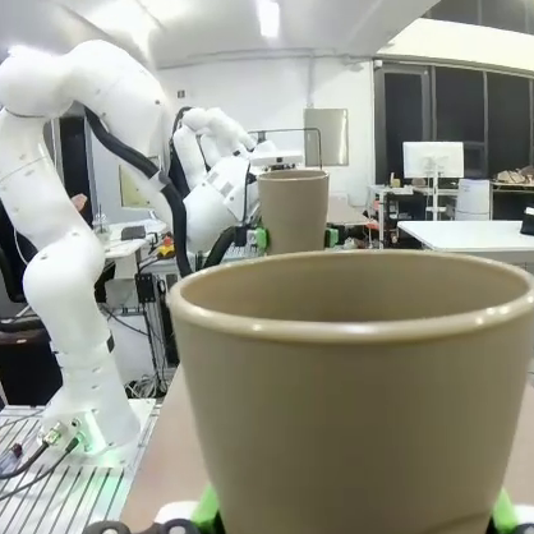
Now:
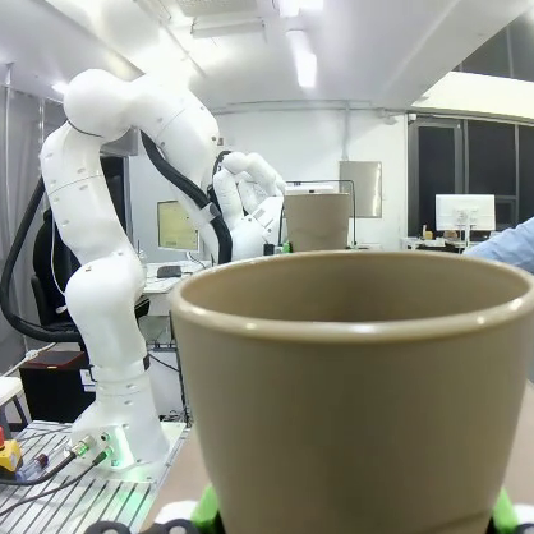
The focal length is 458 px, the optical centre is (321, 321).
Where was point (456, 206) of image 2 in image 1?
[424, 153]
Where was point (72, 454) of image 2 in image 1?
[44, 443]
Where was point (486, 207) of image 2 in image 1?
[454, 155]
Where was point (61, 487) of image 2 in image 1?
[38, 478]
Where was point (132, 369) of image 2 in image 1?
[96, 353]
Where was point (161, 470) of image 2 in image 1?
[134, 452]
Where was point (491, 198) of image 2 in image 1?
[459, 146]
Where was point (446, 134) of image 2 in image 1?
[413, 81]
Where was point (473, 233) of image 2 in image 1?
[441, 180]
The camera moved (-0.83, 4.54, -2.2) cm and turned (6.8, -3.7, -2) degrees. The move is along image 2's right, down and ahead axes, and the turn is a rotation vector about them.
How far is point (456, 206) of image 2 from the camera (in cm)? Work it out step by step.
Same point in image 1: (424, 153)
Lens distortion: too large to triangulate
Estimated depth ~ 460.5 cm
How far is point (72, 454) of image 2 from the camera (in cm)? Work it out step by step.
Same point in image 1: (44, 443)
Lens distortion: too large to triangulate
Estimated depth ~ 73.3 cm
